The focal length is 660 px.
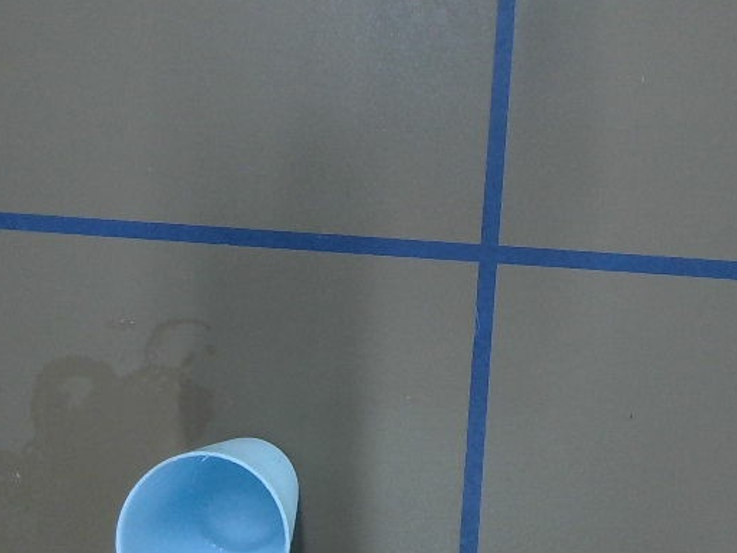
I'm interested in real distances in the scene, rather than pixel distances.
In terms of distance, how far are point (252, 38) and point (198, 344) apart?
179 millimetres

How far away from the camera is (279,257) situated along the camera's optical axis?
0.38m

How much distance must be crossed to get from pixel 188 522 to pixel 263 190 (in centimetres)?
18.3

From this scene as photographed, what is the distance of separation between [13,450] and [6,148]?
175 mm

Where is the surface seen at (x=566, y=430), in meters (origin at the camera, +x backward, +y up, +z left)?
(-0.365, -0.085, -0.109)

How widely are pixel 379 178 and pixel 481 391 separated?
0.13 m

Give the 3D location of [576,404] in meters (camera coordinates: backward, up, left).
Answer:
(-0.365, -0.070, -0.115)

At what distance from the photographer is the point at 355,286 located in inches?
14.72

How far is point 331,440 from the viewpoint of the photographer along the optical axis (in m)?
0.37

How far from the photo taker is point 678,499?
0.36m

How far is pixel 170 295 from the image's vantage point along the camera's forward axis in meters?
0.38

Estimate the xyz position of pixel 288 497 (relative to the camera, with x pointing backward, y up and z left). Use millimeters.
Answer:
(-316, -105, 38)

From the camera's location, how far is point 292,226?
0.38m

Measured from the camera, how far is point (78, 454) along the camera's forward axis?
1.253 ft

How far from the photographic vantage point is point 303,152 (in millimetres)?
378

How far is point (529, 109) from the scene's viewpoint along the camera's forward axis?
1.214 feet

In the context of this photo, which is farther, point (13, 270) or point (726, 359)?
point (13, 270)

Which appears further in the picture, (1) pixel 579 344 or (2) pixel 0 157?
(2) pixel 0 157

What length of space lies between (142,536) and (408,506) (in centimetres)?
14.1

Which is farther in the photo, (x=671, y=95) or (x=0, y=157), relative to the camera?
(x=0, y=157)

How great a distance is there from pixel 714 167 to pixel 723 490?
0.18 meters
